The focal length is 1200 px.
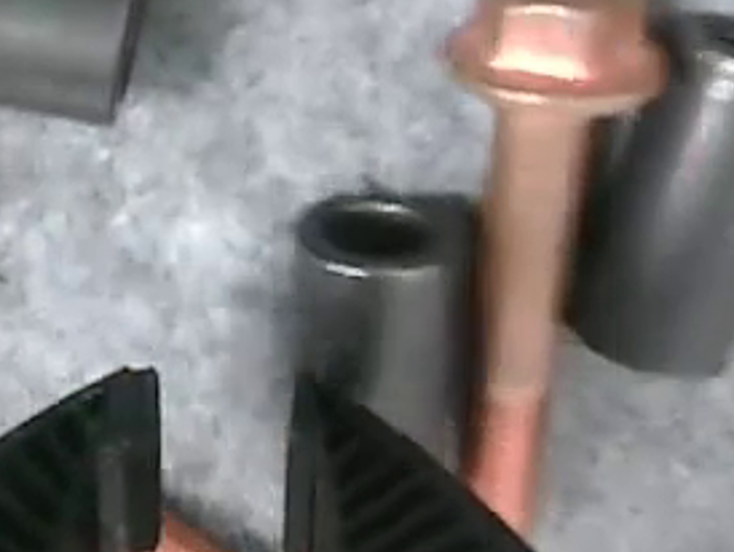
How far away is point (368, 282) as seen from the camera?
0.13m

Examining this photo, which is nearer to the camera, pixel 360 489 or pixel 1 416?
pixel 360 489

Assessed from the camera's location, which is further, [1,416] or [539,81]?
[1,416]

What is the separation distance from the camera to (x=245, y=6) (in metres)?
0.12

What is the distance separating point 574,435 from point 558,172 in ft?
0.15

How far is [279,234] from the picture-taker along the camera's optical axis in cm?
13.8

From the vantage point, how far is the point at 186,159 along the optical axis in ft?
0.43

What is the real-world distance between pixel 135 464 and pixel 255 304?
32 millimetres

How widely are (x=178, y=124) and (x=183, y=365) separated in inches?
1.25

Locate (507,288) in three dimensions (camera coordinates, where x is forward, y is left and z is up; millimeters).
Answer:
(131, -15, -1)

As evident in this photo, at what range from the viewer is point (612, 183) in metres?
0.13

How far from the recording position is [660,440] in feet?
0.51

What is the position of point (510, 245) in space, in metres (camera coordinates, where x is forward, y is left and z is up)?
(0.128, -0.015, 0.003)

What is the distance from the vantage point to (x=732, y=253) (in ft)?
0.42

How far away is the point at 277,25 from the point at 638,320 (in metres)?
0.05

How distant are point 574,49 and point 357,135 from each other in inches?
1.10

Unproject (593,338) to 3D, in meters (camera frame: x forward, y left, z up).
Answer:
(0.136, -0.025, -0.007)

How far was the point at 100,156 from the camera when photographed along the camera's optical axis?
131mm

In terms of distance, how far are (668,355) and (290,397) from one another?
4.5cm

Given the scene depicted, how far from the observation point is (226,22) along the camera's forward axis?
0.12 metres
